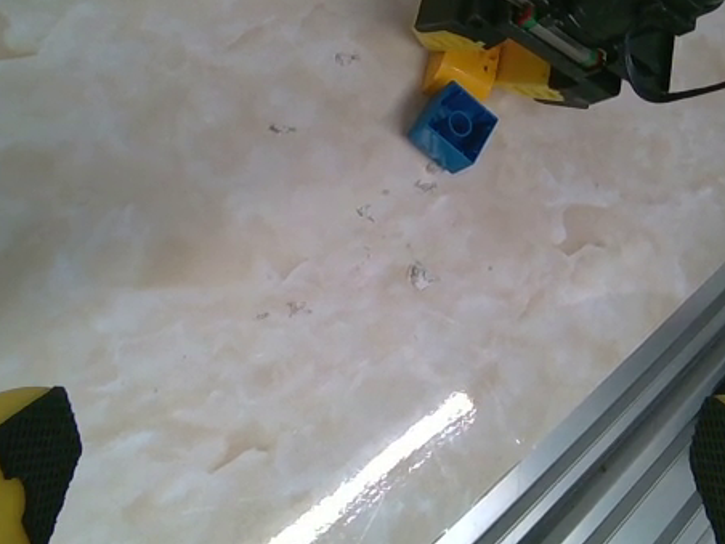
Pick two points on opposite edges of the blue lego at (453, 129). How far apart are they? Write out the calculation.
Actual span ≈ 3.7 cm
Edges: (430, 156), (478, 101)
Span in the image = √((478 - 430)² + (156 - 101)²) = 73 px
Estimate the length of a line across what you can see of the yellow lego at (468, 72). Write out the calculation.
Actual span ≈ 3.6 cm
Edges: (427, 68), (496, 75)
Span in the image = √((496 - 427)² + (75 - 68)²) = 69 px
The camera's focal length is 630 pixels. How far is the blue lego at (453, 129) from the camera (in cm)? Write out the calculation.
Distance from the camera = focal length × actual span / span in the image = 630 × 3.7 / 73 = 31.9 cm
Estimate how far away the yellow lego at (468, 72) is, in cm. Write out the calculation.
Distance from the camera = focal length × actual span / span in the image = 630 × 3.6 / 69 = 32.9 cm
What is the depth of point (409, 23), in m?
0.340
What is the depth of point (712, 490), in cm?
8.9
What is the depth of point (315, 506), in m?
0.259
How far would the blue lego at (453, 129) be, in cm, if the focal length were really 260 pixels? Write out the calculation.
Distance from the camera = focal length × actual span / span in the image = 260 × 3.7 / 73 = 13.2 cm
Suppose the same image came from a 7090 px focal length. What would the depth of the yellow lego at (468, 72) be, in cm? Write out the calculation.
Distance from the camera = focal length × actual span / span in the image = 7090 × 3.6 / 69 = 369.9 cm
